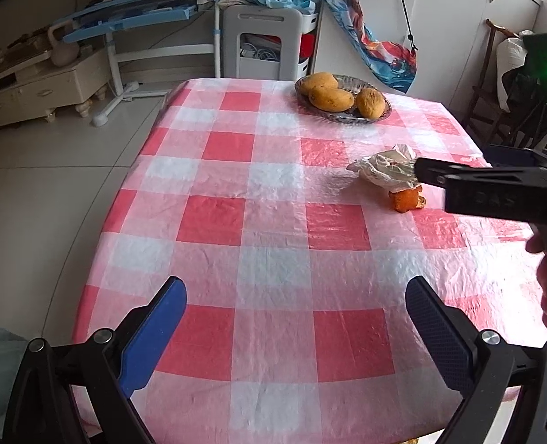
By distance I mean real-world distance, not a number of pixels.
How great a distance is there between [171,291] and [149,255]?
12.5 centimetres

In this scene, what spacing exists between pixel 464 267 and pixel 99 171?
1.126 metres

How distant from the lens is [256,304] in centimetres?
19.3

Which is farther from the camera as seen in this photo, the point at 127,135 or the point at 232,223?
the point at 127,135

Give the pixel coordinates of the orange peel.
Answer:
(407, 200)

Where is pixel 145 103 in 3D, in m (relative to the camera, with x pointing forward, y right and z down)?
(1.215, -0.680, -0.598)

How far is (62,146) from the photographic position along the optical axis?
98.9 centimetres

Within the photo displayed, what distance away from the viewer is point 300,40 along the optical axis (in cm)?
92.5

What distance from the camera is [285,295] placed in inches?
7.84

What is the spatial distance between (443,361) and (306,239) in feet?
0.553

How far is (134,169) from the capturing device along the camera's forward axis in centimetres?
27.1

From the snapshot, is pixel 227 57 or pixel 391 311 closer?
pixel 391 311

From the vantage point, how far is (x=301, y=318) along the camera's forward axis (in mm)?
188

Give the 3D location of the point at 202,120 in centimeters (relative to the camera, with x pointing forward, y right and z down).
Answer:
(33.7, -9.6, -13.3)

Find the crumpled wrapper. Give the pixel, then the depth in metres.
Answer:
(384, 169), 0.242 metres

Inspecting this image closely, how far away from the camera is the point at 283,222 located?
0.796 ft

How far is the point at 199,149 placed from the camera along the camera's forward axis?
0.300 m

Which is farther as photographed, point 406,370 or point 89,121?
point 89,121

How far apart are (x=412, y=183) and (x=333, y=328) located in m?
0.145
